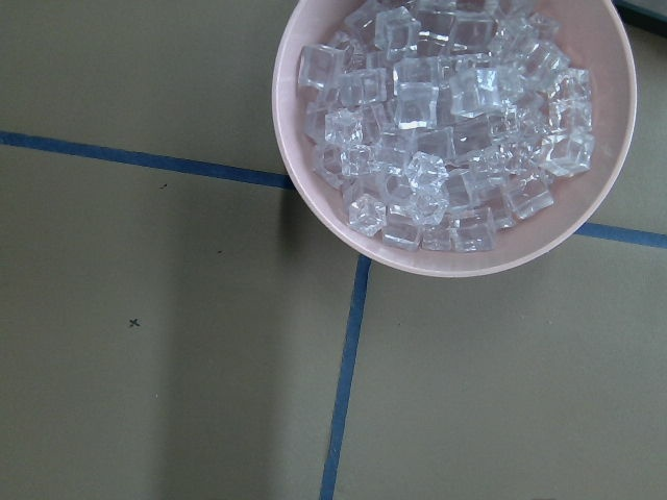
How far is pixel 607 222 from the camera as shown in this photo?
369 mm

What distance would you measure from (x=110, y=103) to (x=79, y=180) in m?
0.064

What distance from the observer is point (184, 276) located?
37.3 cm

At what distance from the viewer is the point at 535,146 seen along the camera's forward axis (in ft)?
1.007

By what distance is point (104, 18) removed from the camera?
0.368m

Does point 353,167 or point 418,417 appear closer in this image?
point 353,167

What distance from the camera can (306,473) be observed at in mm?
376

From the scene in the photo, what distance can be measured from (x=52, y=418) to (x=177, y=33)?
315mm

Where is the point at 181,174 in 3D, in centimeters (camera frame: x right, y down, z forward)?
(-11.7, -5.7, 37.1)

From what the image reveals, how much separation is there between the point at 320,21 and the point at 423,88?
76 mm

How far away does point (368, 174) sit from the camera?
0.312 m

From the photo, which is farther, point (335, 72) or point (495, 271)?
point (335, 72)

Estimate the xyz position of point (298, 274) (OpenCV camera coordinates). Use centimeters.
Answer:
(-2.7, 2.0, 37.2)

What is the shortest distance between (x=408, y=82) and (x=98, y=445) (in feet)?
1.166

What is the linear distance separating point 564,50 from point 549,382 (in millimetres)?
241

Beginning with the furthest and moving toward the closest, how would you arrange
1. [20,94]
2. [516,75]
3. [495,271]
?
[20,94]
[516,75]
[495,271]

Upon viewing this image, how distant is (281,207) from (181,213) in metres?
0.077

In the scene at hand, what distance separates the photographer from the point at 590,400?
14.67 inches

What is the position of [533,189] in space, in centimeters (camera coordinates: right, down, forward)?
(12.8, -3.8, 30.9)

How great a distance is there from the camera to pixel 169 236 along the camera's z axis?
37.2 cm

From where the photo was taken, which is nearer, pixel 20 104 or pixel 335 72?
pixel 335 72

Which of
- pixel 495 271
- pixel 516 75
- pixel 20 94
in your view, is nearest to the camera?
pixel 495 271

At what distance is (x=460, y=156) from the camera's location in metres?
0.306
